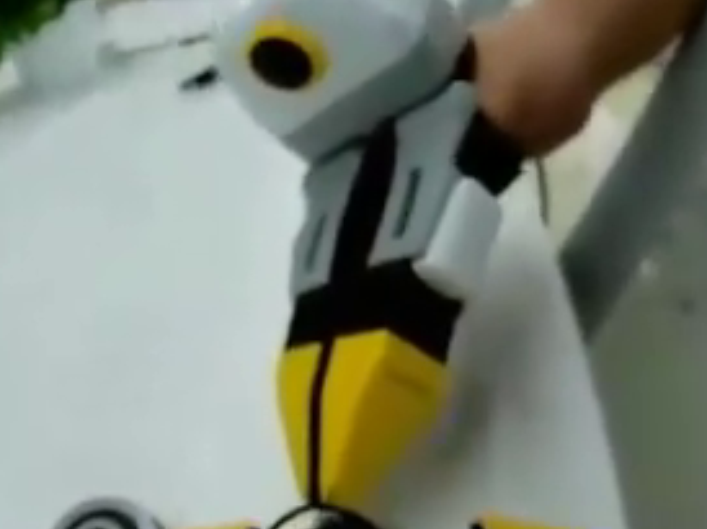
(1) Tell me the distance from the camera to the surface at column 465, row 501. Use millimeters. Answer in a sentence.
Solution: From the viewpoint of this photo, the surface at column 465, row 501 is 174 mm away.
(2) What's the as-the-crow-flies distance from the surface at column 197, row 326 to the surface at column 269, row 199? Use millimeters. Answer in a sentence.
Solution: The segment joining the surface at column 197, row 326 and the surface at column 269, row 199 has a length of 126 mm.
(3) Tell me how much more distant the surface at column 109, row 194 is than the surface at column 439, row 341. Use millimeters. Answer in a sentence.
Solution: The difference in camera distance, the surface at column 109, row 194 minus the surface at column 439, row 341, is 236 mm.
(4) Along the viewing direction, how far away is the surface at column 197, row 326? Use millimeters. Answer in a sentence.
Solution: From the look of it, the surface at column 197, row 326 is 258 mm from the camera.
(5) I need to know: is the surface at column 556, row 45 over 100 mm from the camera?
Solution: Yes
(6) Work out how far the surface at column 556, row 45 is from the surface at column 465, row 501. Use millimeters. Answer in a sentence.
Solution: Going straight from the surface at column 556, row 45 to the surface at column 465, row 501 covers 181 mm.
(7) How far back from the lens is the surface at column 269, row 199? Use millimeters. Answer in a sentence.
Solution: The surface at column 269, row 199 is at a depth of 358 mm.
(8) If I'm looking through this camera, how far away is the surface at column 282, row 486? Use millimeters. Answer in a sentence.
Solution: The camera sees the surface at column 282, row 486 at a depth of 183 mm.
